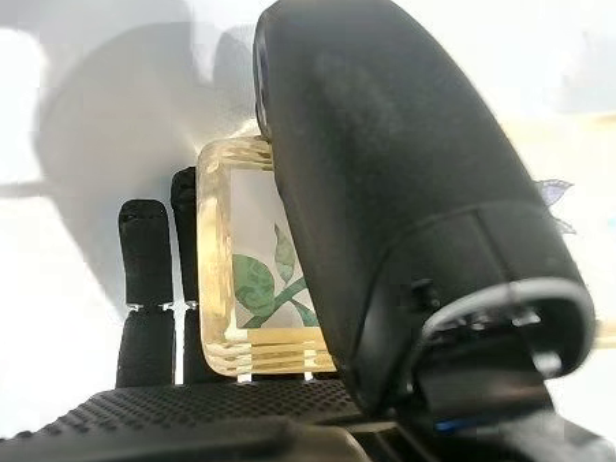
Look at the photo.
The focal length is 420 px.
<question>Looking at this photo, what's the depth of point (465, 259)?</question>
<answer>roughly 2.0 in</answer>
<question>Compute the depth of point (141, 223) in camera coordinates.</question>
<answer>roughly 4.8 in</answer>
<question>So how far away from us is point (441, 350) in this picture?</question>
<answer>roughly 2.1 in</answer>
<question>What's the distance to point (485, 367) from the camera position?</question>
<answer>roughly 2.1 in</answer>
